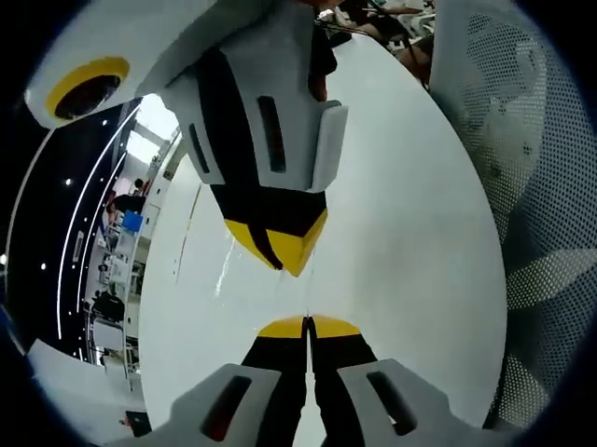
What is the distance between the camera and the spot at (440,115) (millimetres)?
163
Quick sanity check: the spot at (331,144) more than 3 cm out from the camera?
yes
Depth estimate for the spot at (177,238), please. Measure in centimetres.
49.9
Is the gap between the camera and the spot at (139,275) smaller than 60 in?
no
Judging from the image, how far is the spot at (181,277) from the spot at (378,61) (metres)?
0.638
